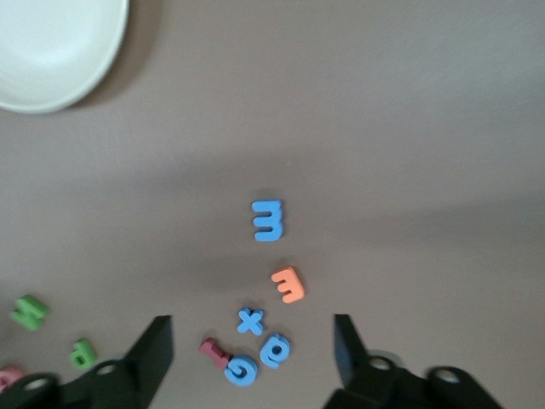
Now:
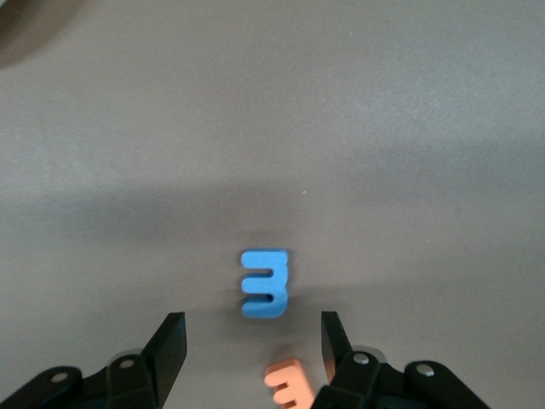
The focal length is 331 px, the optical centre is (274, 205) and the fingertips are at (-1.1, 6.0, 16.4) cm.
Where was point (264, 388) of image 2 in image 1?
[272, 284]
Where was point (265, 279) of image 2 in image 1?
[267, 218]
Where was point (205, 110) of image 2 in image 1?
[239, 104]
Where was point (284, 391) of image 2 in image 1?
[283, 284]
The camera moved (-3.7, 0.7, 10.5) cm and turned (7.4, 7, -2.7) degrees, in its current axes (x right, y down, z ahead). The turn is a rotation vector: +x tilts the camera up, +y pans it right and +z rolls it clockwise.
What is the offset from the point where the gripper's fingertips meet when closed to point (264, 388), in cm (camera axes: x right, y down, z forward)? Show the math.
Same point in image 1: (272, 284)
Lens distortion: small
Without the rotation = (272, 284) rotated by (-7.4, -7, 2.7) degrees = (225, 331)
Disparity in y = 331 - 388 = -57 px
Pixels from centre = 331 - 205 = 126 px
Depth = (focal length * move down - pixels from centre * move ahead) / disparity = (331 * 0.7 - 126 * 10.5) / (-57) = (231.7 - 1323) / (-57) = -1091.3 / (-57) = 19.1 cm
Right of the camera = (x - centre x) * depth / focal length = (264 - 274) * 19.1 / 331 = -0.6 cm
Down from the camera = (y - centre y) * depth / focal length = (388 - 205) * 19.1 / 331 = 10.6 cm
Offset = (right, down, depth) - fingertips = (-0.6, 10.6, 19.1) - (-1.1, 6.0, 16.4) = (0.5, 4.6, 2.7) cm
Between the fingers? no
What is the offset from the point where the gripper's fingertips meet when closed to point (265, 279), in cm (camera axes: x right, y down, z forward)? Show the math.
Same point in image 1: (267, 218)
Lens distortion: small
Without the rotation = (267, 218) rotated by (-7.4, -7, 2.7) degrees = (224, 260)
Disparity in x = 224 - 265 = -41 px
Pixels from centre = 224 - 274 = -50 px
Depth = (focal length * move right - pixels from centre * move ahead) / disparity = (331 * (-3.7) - (-50) * 10.5) / (-41) = (-1224.7 - (-525)) / (-41) = -699.7 / (-41) = 17.1 cm
Right of the camera = (x - centre x) * depth / focal length = (265 - 274) * 17.1 / 331 = -0.5 cm
Down from the camera = (y - centre y) * depth / focal length = (279 - 205) * 17.1 / 331 = 3.8 cm
Offset = (right, down, depth) - fingertips = (-0.5, 3.8, 17.1) - (-1.1, 6.0, 16.4) = (0.6, -2.2, 0.7) cm
Between the fingers? no
